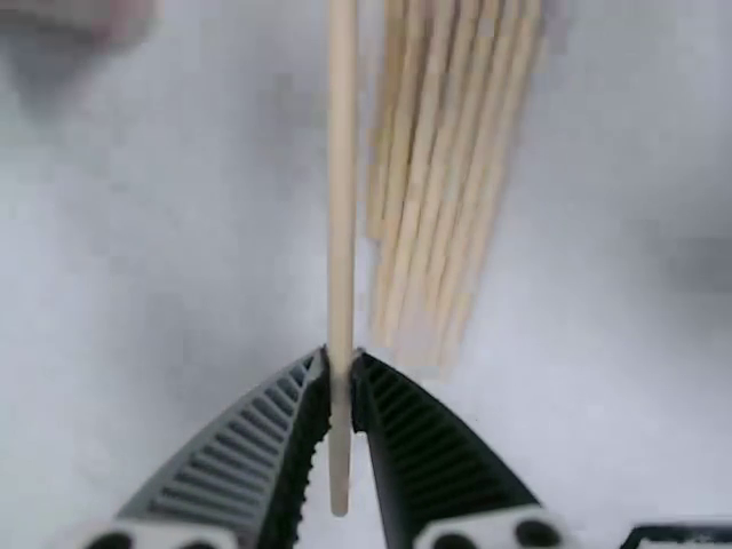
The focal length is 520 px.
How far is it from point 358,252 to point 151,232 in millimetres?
79

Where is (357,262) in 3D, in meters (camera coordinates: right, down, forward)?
(-0.004, -0.005, 0.184)

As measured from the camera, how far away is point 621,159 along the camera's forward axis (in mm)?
159

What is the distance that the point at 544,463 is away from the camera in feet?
0.62

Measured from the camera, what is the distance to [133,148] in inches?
7.35

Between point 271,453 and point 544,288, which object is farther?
point 544,288

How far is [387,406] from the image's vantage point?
11.4 cm

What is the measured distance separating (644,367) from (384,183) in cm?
10.7

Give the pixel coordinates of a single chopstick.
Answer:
(341, 172)

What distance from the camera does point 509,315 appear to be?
0.585ft

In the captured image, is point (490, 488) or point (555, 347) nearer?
point (490, 488)

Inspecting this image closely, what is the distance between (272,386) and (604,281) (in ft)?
0.38

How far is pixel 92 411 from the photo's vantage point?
0.728ft

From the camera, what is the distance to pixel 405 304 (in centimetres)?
18.5

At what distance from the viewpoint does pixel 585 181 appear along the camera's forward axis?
16.3 centimetres

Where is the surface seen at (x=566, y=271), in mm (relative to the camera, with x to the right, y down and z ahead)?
(66, -1, 171)

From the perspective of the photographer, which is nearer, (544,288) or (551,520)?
(551,520)

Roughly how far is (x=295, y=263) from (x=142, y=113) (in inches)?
2.94
